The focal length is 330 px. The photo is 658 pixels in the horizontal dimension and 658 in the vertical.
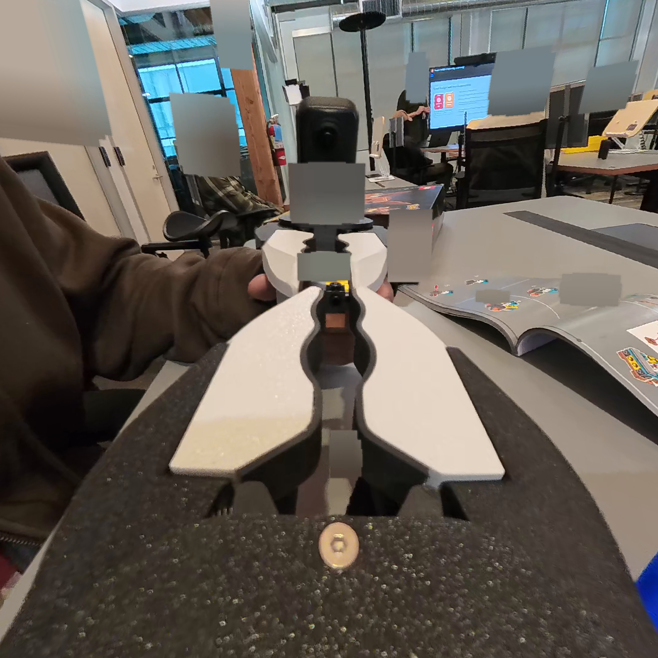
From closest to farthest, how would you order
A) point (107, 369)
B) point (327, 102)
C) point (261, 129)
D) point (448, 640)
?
point (448, 640) → point (327, 102) → point (107, 369) → point (261, 129)

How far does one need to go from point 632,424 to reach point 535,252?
1.108 ft

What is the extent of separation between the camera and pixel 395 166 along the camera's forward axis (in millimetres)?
3794

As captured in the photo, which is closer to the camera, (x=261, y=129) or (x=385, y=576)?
(x=385, y=576)

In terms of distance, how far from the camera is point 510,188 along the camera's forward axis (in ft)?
6.579

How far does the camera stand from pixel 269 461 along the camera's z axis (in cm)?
6.8

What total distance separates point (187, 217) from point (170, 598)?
60.0 centimetres

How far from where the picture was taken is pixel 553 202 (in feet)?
2.332

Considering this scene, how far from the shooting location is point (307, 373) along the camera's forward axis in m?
0.088

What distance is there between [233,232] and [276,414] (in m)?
1.601

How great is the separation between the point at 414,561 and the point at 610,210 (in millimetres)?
811

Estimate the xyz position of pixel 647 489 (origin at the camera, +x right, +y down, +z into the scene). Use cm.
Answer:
(16.7, 8.3, 17.5)

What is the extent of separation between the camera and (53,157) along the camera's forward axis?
2332 millimetres

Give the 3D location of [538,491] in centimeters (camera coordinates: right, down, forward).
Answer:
(3.9, 3.0, 6.2)

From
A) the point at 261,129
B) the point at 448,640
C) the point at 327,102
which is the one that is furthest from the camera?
the point at 261,129

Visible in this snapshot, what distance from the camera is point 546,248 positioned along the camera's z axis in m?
0.485

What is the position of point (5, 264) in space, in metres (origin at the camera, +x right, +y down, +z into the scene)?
(-0.243, -0.050, 0.257)

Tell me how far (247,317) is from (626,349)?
29.9 centimetres

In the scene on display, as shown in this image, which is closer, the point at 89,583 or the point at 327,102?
the point at 89,583

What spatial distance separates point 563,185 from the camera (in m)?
3.543

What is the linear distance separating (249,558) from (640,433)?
0.836 ft

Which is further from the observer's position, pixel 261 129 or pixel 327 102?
pixel 261 129

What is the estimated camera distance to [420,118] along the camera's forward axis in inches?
144.55
